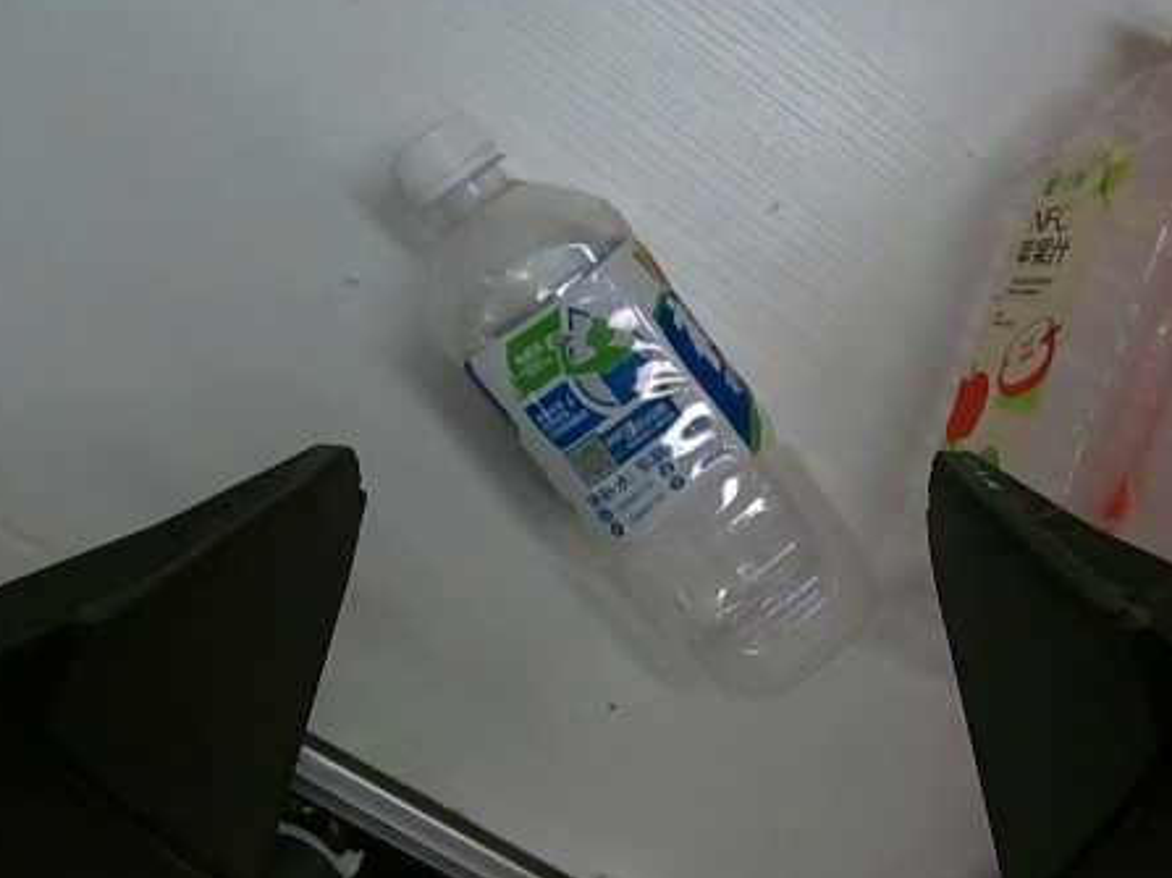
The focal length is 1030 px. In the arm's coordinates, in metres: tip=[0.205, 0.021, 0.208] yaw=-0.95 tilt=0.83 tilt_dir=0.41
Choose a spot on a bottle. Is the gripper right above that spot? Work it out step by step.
Bottle: pixel (551, 305)
Where the gripper would land: (549, 379)
Gap right in the image ≈ 0.001 m
Gap up in the image ≈ 0.020 m
Image right, in the arm's axes = (cos(yaw), sin(yaw)) = (cos(-0.95), sin(-0.95)) = (0.582, -0.813)
Image up, in the arm's axes = (-sin(yaw), cos(yaw)) = (0.813, 0.582)
Move = gap right × image right + gap up × image up = 0.001 × (0.582, -0.813) + 0.020 × (0.813, 0.582) = (0.017, 0.011) m
New position = tip + move = (0.205, 0.021) + (0.017, 0.011) = (0.222, 0.032) m
Distance to move = √(0.017² + 0.011²) = 0.02025 m
Lined up (within 0.02 m)? 0.02025 ≥ 0.02, so no
